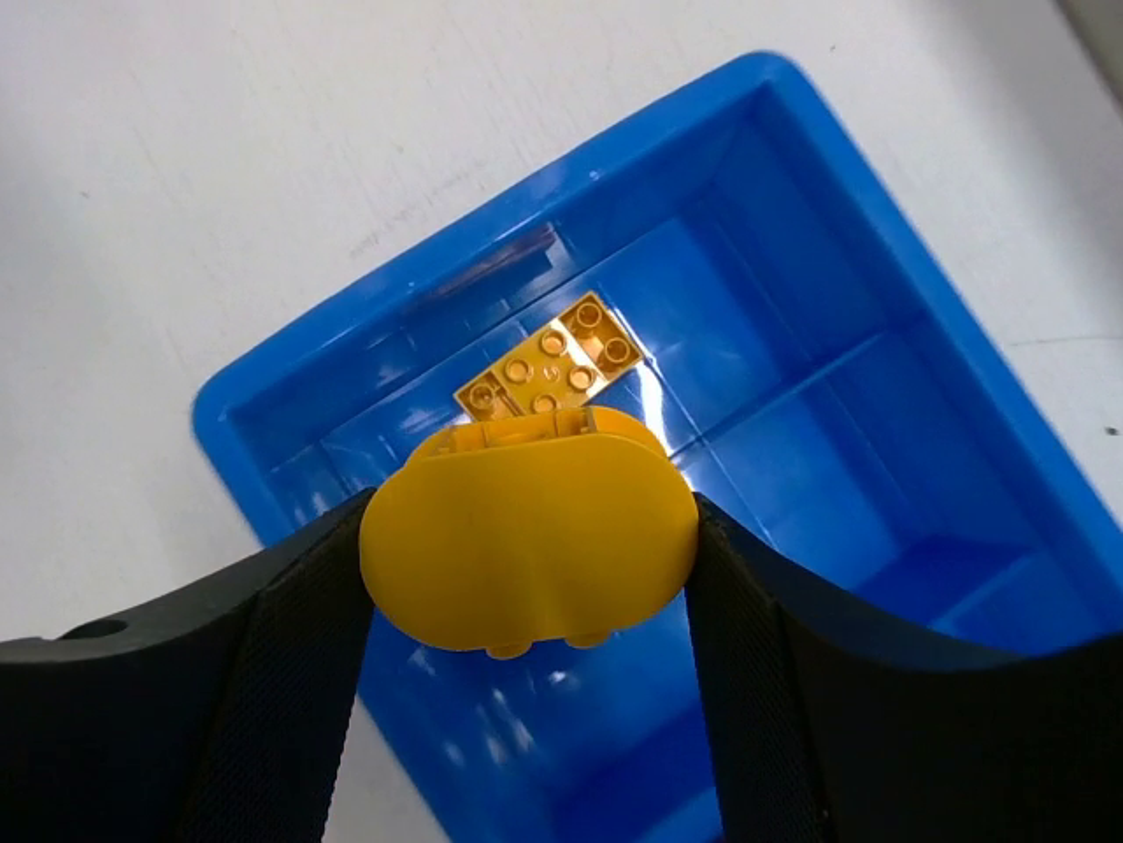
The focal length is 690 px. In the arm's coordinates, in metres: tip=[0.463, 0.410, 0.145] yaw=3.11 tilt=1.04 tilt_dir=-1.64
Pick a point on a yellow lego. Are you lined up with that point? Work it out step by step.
Yellow lego: at (527, 569)
Going straight down, the gripper lands at: (532, 508)
Gap right in the picture ≈ -0.001 m
Gap up in the picture ≈ -0.012 m
Picture right, in the arm's axes = (cos(yaw), sin(yaw)) = (cos(3.11), sin(3.11)) = (-1.000, 0.032)
Picture up, in the arm's axes = (-sin(yaw), cos(yaw)) = (-0.032, -1.000)
Move = gap right × picture right + gap up × picture up = -0.001 × (-1.000, 0.032) + (-0.012) × (-0.032, -1.000) = (0.001, 0.012) m
New position = tip + move = (0.463, 0.410) + (0.001, 0.012) = (0.464, 0.422) m
Distance to move = √(0.001² + 0.012²) = 0.012 m
Lined up (within 0.02 m)? 0.012 < 0.02, so yes
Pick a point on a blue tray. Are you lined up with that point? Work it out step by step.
Blue tray: at (237, 441)
Going straight down, the gripper lands at: (532, 508)
Gap right in the picture ≈ -0.078 m
Gap up in the picture ≈ 0.018 m
Picture right, in the arm's axes = (cos(yaw), sin(yaw)) = (cos(3.11), sin(3.11)) = (-1.000, 0.032)
Picture up, in the arm's axes = (-sin(yaw), cos(yaw)) = (-0.032, -1.000)
Move = gap right × picture right + gap up × picture up = -0.078 × (-1.000, 0.032) + 0.018 × (-0.032, -1.000) = (0.077, -0.020) m
New position = tip + move = (0.463, 0.410) + (0.077, -0.020) = (0.540, 0.390) m
Distance to move = √(0.077² + (-0.020)²) = 0.080 m
Lined up (within 0.02 m)? 0.080 ≥ 0.02, so no
